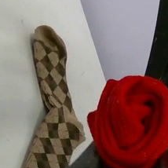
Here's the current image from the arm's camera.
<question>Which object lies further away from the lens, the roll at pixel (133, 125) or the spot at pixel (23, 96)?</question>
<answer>Looks like the spot at pixel (23, 96).</answer>
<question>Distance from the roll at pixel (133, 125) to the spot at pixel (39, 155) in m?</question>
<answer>I get 0.306m.</answer>
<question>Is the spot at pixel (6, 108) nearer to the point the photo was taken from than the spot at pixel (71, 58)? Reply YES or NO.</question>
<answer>YES.</answer>
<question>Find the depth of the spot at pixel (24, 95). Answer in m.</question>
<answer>The camera is 0.442m from the spot at pixel (24, 95).</answer>
